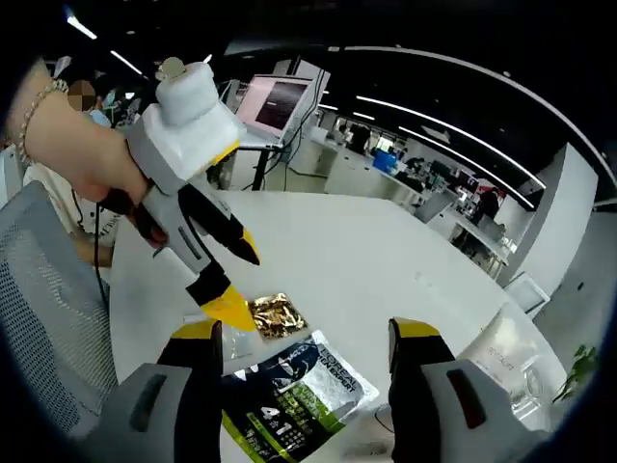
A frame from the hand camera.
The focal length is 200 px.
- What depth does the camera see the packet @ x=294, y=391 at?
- About 16.2 centimeters.
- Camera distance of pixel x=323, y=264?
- About 37.8 centimeters.
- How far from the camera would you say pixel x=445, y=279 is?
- About 49.2 centimeters.
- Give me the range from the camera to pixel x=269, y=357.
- About 19.3 centimeters.
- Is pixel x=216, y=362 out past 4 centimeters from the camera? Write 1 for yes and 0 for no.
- 1
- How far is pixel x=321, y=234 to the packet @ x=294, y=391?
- About 35.4 centimeters.
